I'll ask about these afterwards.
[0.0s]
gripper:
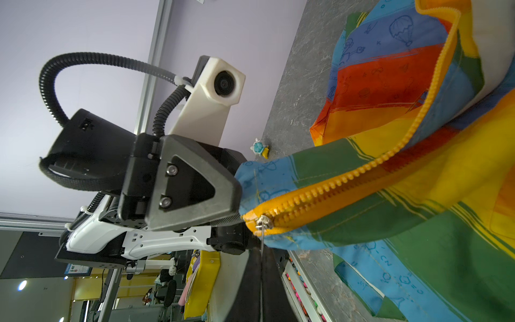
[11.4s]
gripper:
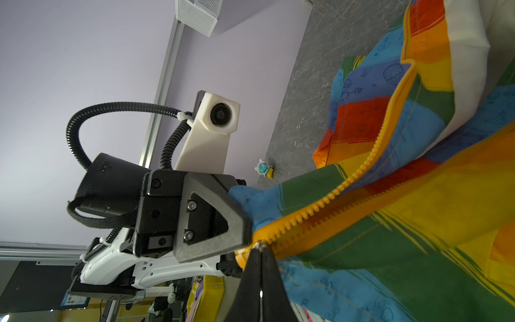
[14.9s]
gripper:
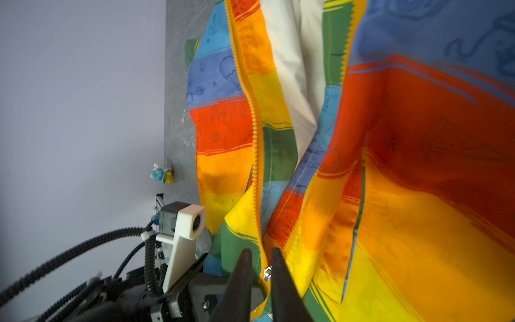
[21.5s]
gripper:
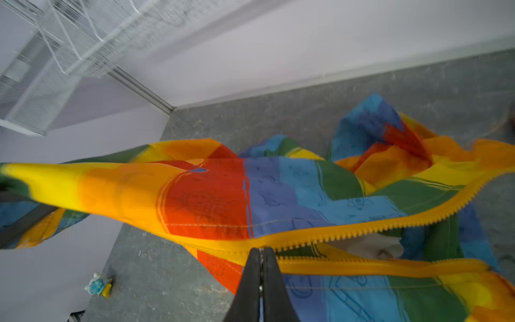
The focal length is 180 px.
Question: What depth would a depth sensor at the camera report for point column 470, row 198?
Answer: 0.152 m

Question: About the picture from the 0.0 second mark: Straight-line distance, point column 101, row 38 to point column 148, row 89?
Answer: 0.154 m

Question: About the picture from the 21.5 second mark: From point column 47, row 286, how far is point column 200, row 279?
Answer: 0.499 m

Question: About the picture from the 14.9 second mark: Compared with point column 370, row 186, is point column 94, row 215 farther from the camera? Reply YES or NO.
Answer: YES

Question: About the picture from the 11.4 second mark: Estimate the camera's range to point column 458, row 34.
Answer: 0.179 m

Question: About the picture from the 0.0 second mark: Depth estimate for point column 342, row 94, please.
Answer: 0.266 m

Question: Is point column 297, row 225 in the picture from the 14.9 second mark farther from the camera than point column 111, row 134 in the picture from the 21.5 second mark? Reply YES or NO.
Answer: NO

